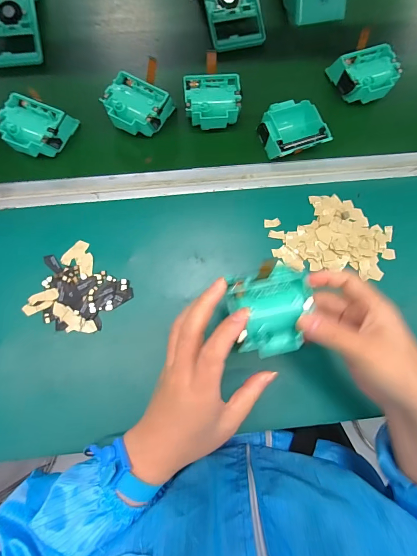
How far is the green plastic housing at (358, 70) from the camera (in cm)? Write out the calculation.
Edges: (334, 86), (399, 62)
Real size ≈ 9.8 cm
Size in pixels = √((399 - 334)² + (86 - 62)²) = 69 px
Focal length ≈ 310 px
Depth = focal length · real size / size in pixels = 310 · 9.8 / 69 = 44.0 cm
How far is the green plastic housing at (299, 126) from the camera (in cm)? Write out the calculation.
Edges: (259, 138), (321, 116)
Real size ≈ 8.8 cm
Size in pixels = √((321 - 259)² + (138 - 116)²) = 66 px
Depth = focal length · real size / size in pixels = 310 · 8.8 / 66 = 41.3 cm
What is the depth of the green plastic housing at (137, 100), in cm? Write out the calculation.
Edges: (104, 91), (165, 122)
Real size ≈ 9.3 cm
Size in pixels = √((165 - 104)² + (122 - 91)²) = 68 px
Depth = focal length · real size / size in pixels = 310 · 9.3 / 68 = 42.4 cm
